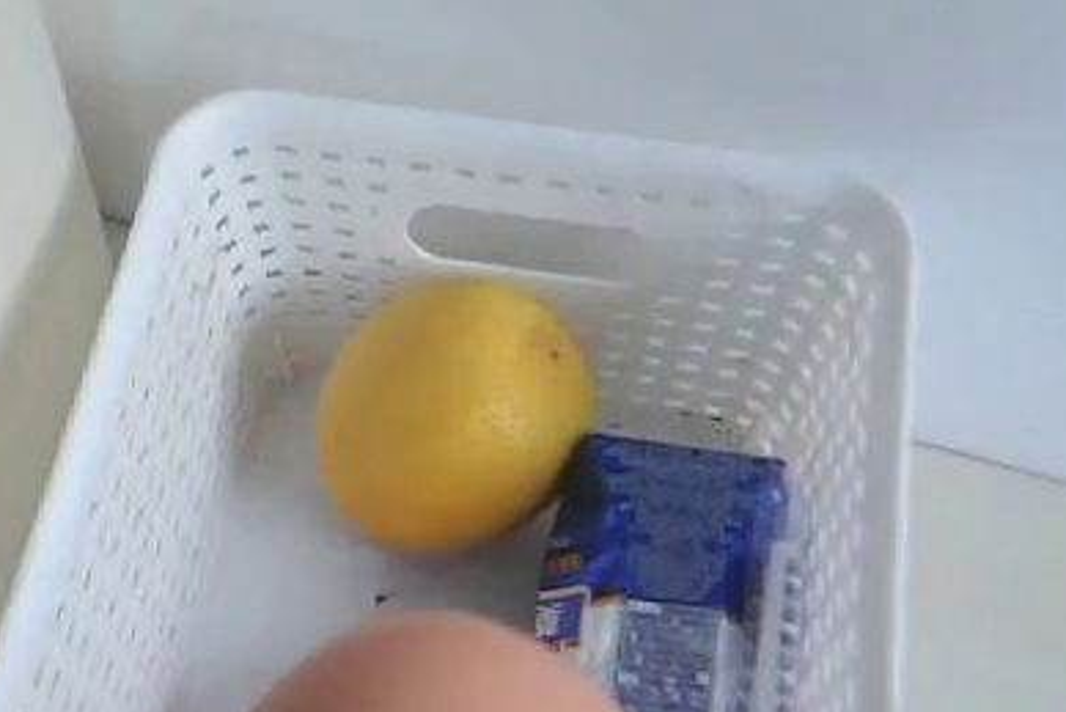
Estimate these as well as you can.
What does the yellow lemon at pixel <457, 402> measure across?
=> 5.6 centimeters
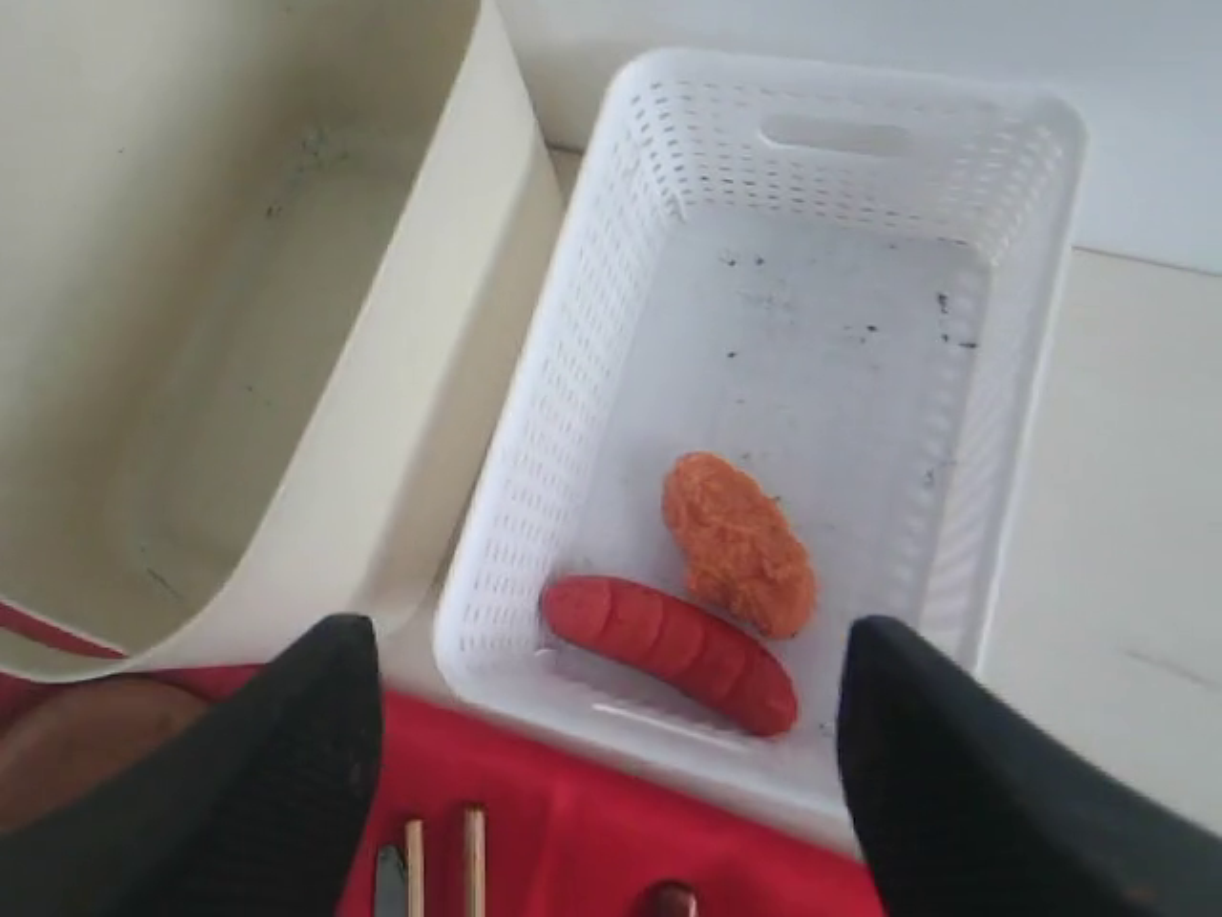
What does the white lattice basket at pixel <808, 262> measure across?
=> 14.3 centimeters
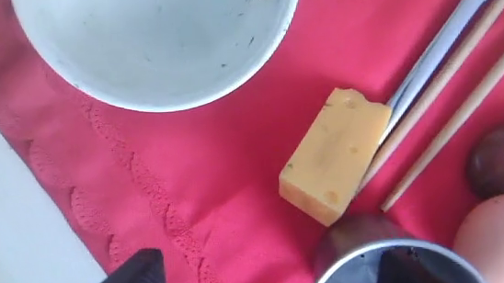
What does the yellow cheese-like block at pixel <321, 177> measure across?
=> 3.3 centimeters
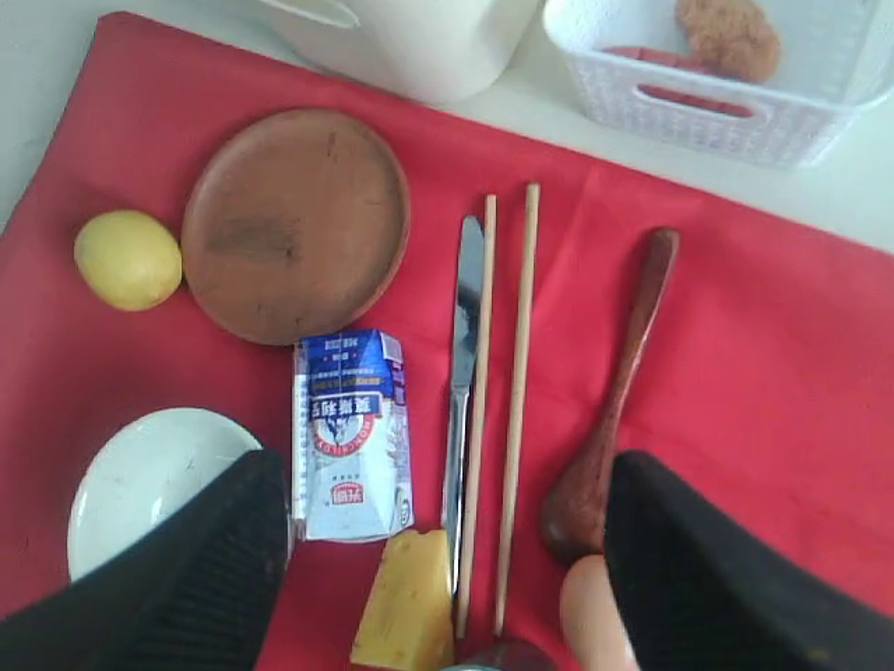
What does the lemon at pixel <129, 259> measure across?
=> 6.2 centimeters
